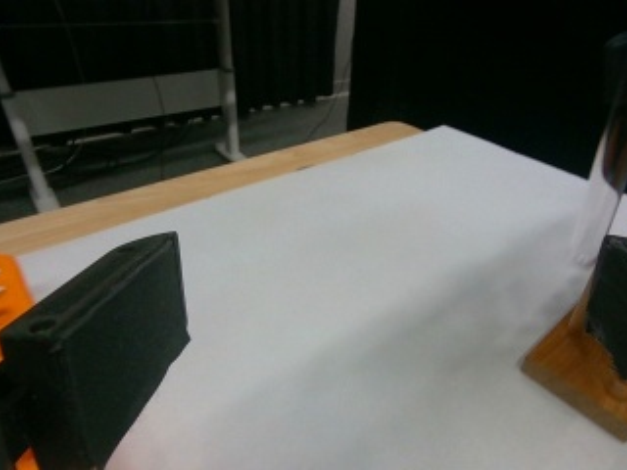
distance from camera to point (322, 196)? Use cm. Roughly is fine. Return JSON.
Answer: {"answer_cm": 46}
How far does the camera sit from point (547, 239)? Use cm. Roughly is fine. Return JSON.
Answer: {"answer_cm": 40}
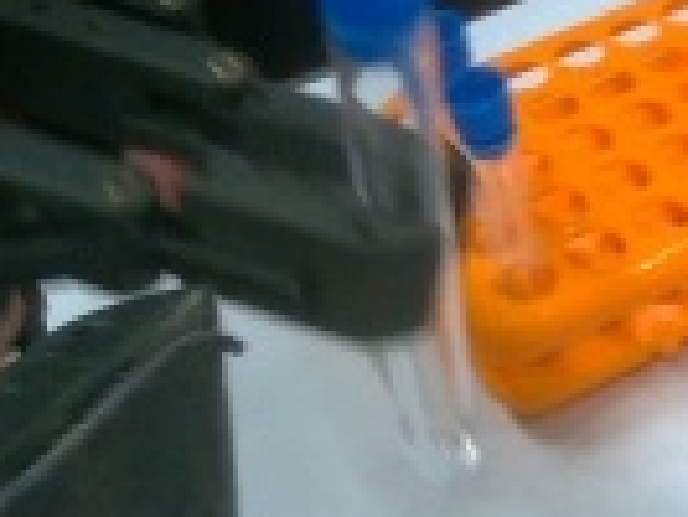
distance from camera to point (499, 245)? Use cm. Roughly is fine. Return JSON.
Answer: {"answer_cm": 31}
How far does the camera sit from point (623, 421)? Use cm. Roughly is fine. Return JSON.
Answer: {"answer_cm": 33}
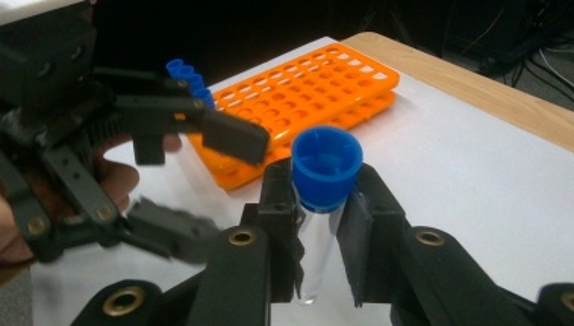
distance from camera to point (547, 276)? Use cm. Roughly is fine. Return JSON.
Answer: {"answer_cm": 25}
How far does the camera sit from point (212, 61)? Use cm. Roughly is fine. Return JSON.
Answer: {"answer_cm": 103}
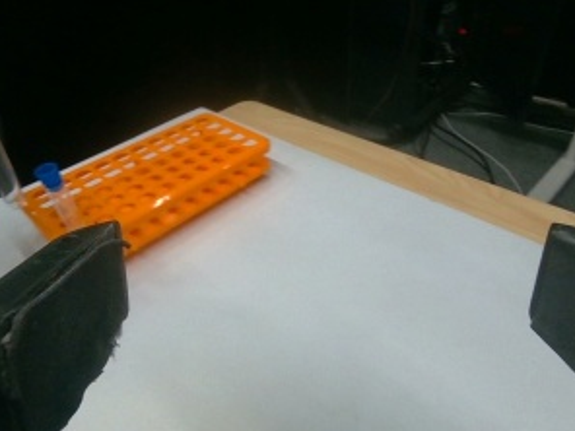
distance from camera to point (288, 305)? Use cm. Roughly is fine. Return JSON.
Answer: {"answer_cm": 35}
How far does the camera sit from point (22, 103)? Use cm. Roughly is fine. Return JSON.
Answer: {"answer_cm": 86}
